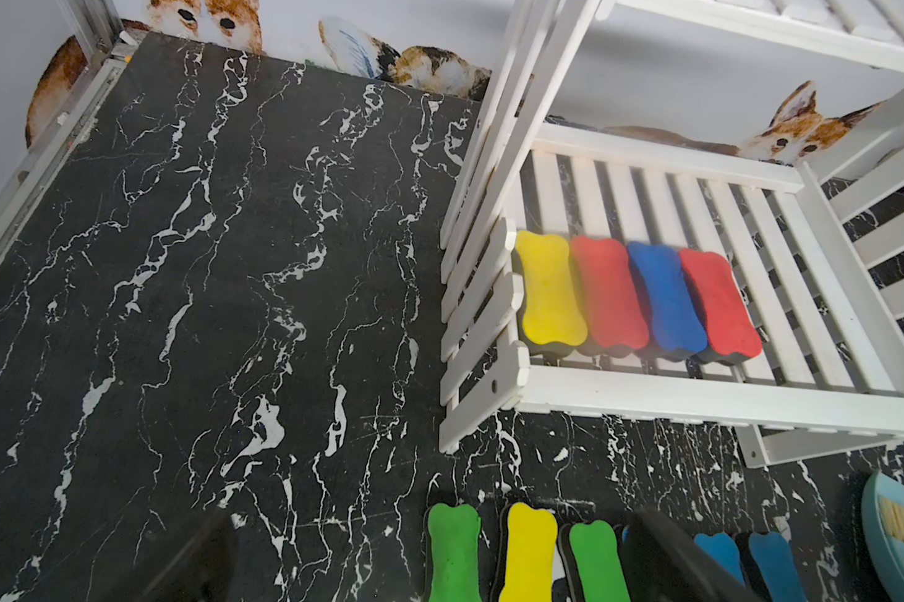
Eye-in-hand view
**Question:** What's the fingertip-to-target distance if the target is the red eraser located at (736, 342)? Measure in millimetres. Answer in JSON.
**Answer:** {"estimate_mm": 228}

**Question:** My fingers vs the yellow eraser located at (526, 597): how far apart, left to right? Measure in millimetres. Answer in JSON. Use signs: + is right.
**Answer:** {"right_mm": 64}

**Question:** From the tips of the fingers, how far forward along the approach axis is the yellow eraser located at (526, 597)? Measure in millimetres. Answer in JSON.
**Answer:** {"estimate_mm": 103}

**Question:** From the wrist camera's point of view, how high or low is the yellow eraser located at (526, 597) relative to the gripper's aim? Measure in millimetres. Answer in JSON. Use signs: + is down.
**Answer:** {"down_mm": 211}

